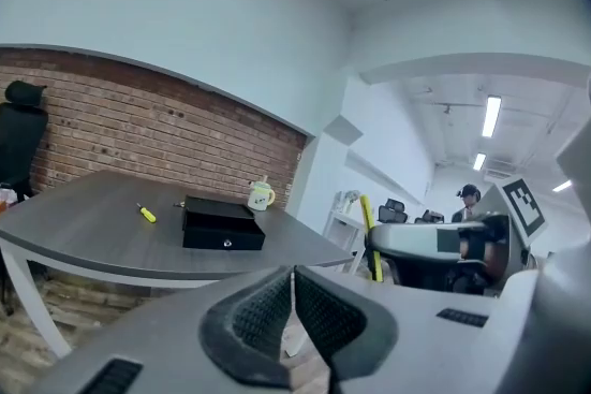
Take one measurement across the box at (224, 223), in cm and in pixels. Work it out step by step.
True size ≈ 24.7 cm
Opposite edges: (184, 221), (258, 226)
Apparent size = √((258 - 184)² + (226 - 221)²) = 74 px
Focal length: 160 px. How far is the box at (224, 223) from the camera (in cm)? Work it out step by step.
Distance from the camera = focal length × true size / apparent size = 160 × 24.7 / 74 = 53.4 cm
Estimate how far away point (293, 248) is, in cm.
58.3
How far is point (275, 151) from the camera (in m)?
1.365
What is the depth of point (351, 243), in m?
2.317
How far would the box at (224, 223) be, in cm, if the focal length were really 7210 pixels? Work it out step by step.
Distance from the camera = focal length × true size / apparent size = 7210 × 24.7 / 74 = 2406.6 cm
